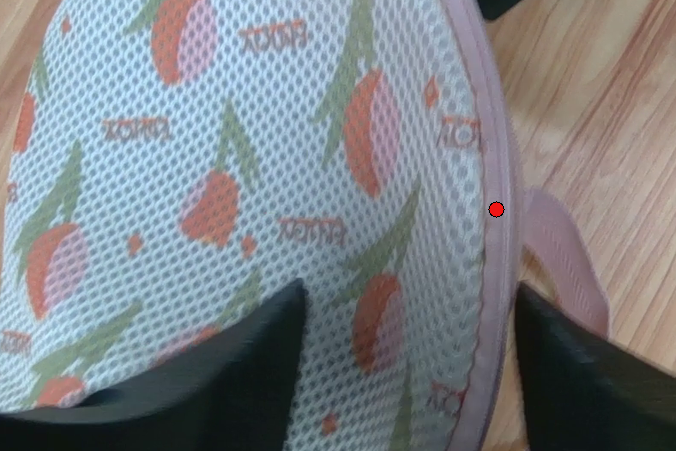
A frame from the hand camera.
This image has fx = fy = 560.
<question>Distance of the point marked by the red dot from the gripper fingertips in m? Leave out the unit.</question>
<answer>0.050</answer>
